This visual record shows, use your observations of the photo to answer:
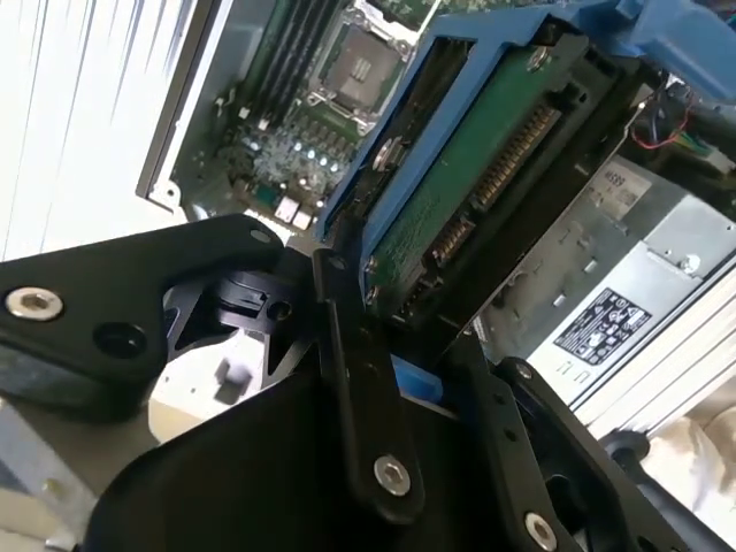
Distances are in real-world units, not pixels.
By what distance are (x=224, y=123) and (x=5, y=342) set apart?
1.382ft

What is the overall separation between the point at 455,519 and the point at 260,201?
0.438 m

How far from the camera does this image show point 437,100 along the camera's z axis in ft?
0.442

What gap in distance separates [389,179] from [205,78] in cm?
22.0

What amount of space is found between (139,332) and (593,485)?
3.46 inches

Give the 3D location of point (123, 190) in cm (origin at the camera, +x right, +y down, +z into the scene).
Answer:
(-27.8, -10.2, 51.1)

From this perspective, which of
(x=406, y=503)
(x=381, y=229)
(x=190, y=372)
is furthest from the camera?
(x=190, y=372)

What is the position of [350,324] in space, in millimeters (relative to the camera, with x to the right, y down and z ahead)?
(-4, 9, 90)

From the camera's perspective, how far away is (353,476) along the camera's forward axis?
0.060 m

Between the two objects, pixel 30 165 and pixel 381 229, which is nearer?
pixel 381 229

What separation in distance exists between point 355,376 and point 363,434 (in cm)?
1.2

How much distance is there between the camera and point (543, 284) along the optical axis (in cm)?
42.2

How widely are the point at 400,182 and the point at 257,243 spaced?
47 millimetres

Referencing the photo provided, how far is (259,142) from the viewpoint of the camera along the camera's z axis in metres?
0.456

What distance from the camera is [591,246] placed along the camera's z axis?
38.6 centimetres

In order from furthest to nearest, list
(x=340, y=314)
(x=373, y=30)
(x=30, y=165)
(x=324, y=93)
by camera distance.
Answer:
(x=30, y=165) > (x=324, y=93) > (x=373, y=30) > (x=340, y=314)

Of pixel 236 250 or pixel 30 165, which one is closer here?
pixel 236 250

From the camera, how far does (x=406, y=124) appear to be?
149 mm

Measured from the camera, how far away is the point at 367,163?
16.6cm

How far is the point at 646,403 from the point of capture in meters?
0.623

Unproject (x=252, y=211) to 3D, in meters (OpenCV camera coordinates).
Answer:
(-0.117, -0.069, 0.455)

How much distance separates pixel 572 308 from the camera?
369 millimetres

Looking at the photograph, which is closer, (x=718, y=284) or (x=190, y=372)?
(x=718, y=284)
